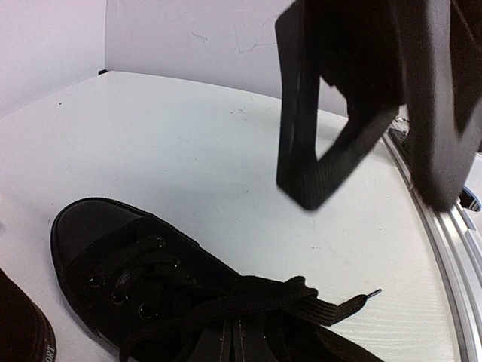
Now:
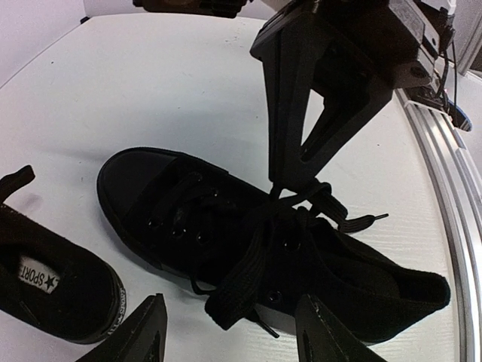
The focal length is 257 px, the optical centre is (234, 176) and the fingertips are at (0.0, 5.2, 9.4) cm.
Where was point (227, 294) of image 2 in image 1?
out of view
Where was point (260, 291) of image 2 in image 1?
out of view
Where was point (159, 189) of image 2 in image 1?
[111, 245]
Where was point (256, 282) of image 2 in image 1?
out of view
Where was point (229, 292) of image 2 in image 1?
out of view
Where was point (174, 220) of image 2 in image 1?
[117, 283]
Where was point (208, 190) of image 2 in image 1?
[167, 258]
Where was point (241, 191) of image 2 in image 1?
[207, 268]
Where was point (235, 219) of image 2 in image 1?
[188, 296]
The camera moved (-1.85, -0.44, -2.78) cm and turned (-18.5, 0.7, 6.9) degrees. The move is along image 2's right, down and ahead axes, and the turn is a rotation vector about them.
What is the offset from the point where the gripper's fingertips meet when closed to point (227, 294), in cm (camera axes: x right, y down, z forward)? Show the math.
Match in image 1: out of view, so can't triangulate
Depth by eye ~ 11.1 cm
Right of the camera ~ -0.3 cm
Down from the camera ~ 5.5 cm
From the fingertips = (right, down, depth) - fingertips = (-0.3, 5.5, 11.1) - (0.0, 5.2, 9.4) = (-0.3, 0.3, 1.7) cm
If I closed now, would that point be between the fingertips? maybe
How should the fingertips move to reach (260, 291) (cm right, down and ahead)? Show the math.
Match in image 1: out of view, so can't triangulate
Depth by eye ~ 12.9 cm
Right of the camera ~ 1.4 cm
Down from the camera ~ 6.2 cm
From the fingertips = (right, down, depth) - fingertips = (1.4, 6.2, 12.9) - (0.0, 5.2, 9.4) = (1.4, 1.0, 3.5) cm
If I closed now, would that point be between the fingertips? no
